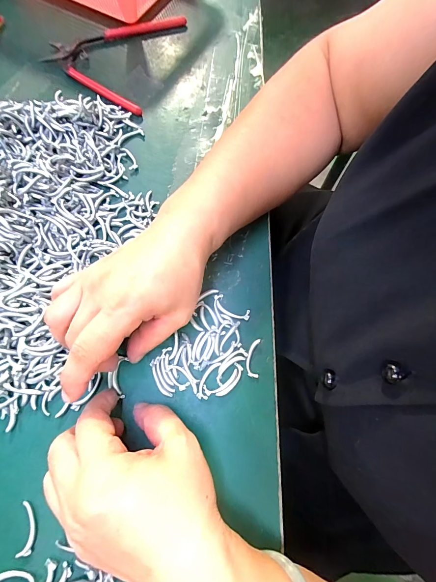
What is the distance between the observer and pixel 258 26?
14.34 inches

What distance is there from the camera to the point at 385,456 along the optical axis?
0.148 m

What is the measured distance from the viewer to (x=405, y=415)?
14.0 cm

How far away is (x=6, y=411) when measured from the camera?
224 millimetres

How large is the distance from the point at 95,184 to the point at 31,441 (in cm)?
22.5

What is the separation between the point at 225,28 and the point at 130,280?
37.3cm

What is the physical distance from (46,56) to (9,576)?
18.77 inches

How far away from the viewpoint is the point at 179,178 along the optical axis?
294 mm

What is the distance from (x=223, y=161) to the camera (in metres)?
0.228

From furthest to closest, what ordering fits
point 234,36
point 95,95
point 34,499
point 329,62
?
point 234,36, point 95,95, point 329,62, point 34,499

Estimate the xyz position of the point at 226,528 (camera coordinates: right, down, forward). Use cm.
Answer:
(0.5, 13.4, 16.8)

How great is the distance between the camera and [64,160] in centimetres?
27.6

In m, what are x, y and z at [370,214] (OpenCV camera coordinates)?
(0.087, -0.044, 0.170)

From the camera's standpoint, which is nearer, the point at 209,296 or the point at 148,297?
the point at 148,297

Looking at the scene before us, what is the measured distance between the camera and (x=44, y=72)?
332 millimetres

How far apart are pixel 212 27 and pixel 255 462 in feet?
1.554

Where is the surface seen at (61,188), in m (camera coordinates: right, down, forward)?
(-0.141, -0.093, 0.267)

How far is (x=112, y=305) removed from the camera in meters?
0.175

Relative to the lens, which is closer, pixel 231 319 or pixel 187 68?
pixel 231 319

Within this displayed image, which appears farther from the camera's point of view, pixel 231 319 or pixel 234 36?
pixel 234 36

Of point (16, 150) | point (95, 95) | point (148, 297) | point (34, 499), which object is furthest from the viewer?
point (95, 95)

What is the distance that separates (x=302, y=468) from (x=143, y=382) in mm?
199

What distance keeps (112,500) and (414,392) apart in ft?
0.515
